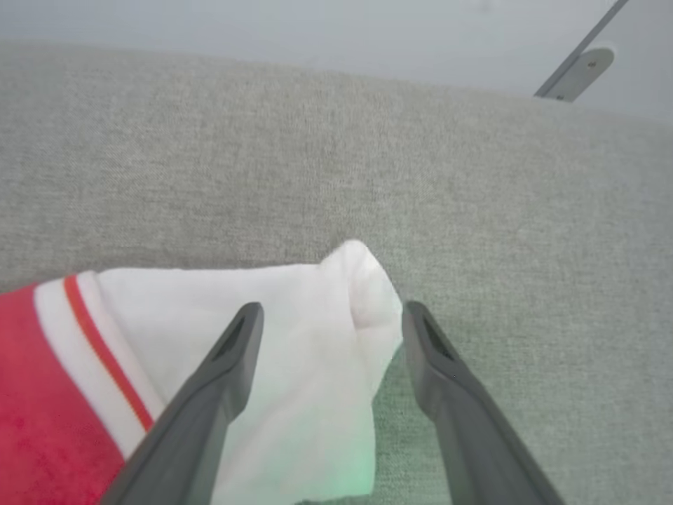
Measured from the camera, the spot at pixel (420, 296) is 155 millimetres away.
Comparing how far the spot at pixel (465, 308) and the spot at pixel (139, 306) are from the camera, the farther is the spot at pixel (465, 308).
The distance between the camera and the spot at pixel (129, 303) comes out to 111 millimetres.
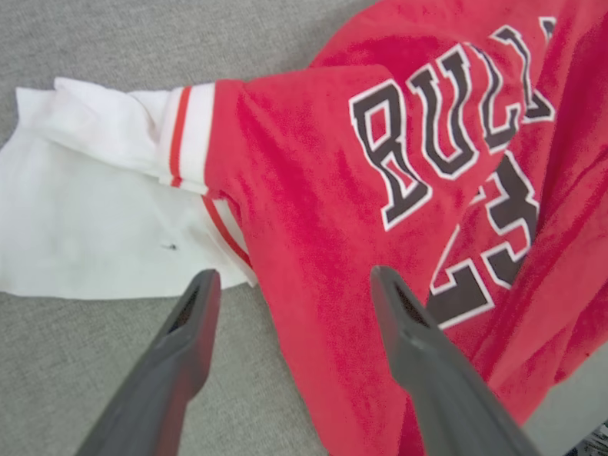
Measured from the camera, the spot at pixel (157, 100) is 153 millimetres away.
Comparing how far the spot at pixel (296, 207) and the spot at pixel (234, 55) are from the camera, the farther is the spot at pixel (234, 55).
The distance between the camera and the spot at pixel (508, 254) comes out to 209 millimetres.
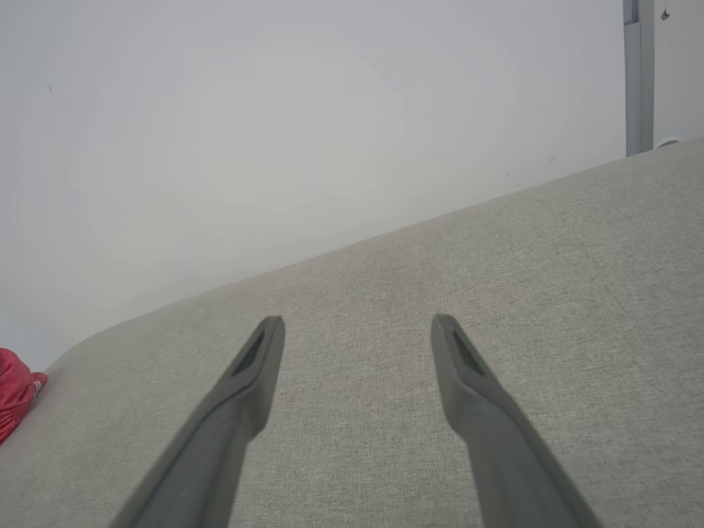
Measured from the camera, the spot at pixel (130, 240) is 698 millimetres away.
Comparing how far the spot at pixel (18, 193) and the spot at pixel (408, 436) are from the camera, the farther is the spot at pixel (18, 193).
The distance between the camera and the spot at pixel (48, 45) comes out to 509 millimetres.
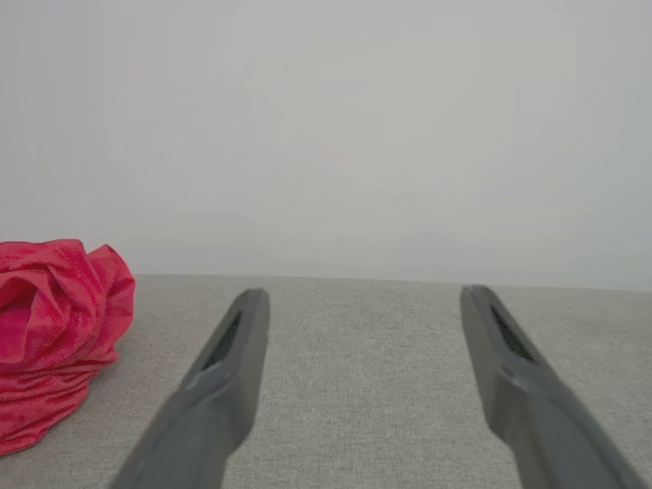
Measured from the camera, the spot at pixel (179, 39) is 554 millimetres away.
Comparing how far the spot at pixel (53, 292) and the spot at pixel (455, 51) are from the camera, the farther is the spot at pixel (455, 51).
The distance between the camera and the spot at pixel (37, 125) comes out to 600 millimetres.
